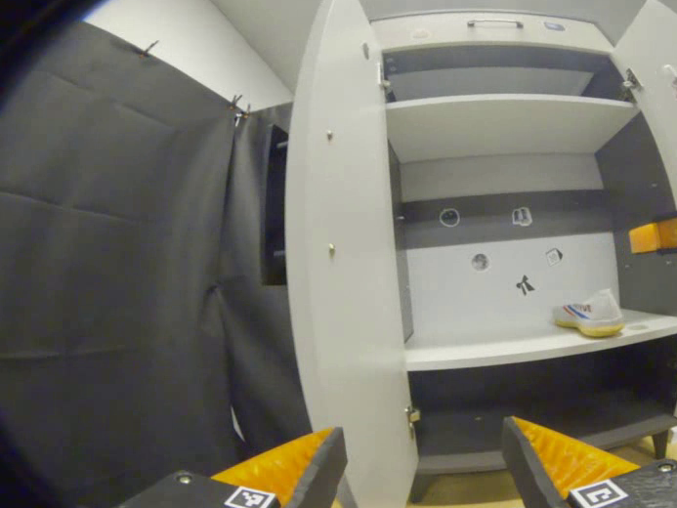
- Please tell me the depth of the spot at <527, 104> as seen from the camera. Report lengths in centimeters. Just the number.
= 43.2
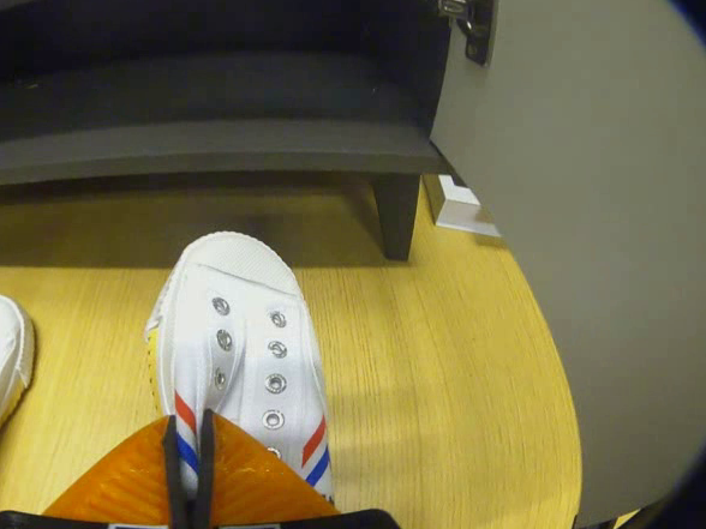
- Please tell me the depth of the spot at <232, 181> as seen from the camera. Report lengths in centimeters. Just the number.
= 37.1
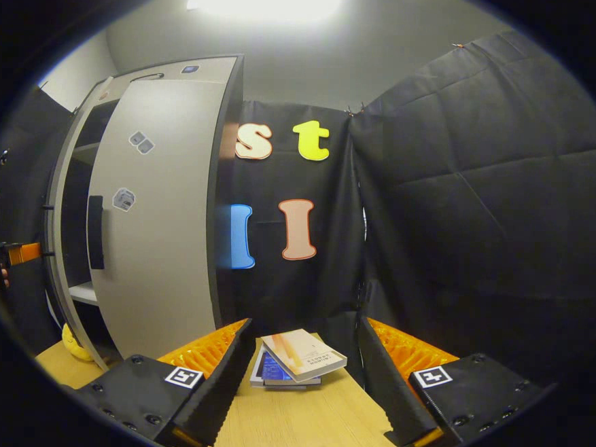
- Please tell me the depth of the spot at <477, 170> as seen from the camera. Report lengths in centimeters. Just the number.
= 41.6
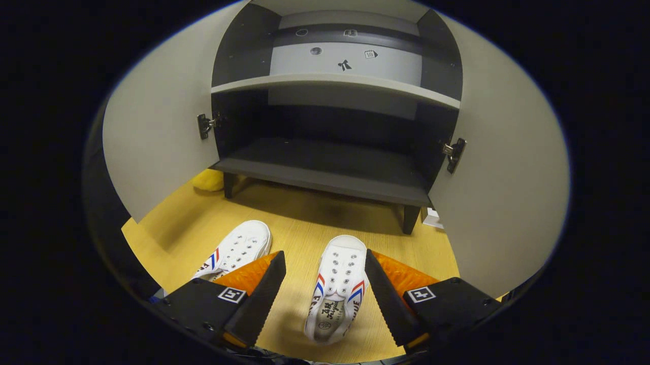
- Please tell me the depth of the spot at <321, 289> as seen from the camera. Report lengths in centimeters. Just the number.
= 17.9
